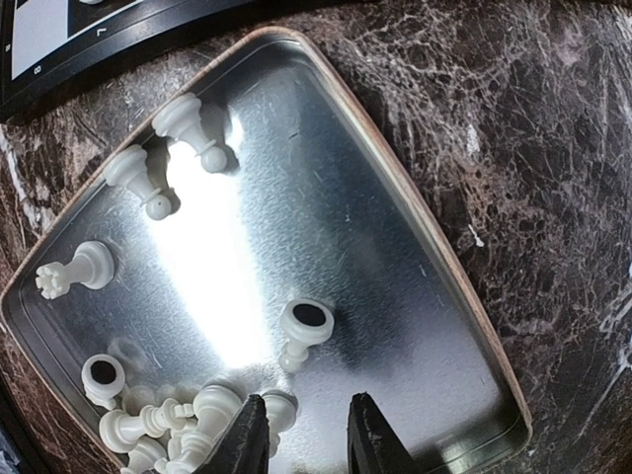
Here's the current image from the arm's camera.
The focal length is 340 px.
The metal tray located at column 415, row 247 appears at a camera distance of 4 inches.
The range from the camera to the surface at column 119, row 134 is 4 inches.
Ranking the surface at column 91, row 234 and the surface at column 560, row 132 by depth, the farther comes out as the surface at column 91, row 234.
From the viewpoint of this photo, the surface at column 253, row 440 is 3 inches away.
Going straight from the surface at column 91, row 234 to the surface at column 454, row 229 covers 5 inches.
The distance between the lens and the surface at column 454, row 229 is 4 inches.
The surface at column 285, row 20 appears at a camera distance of 3 inches.
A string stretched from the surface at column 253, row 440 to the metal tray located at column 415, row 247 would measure 3 inches.
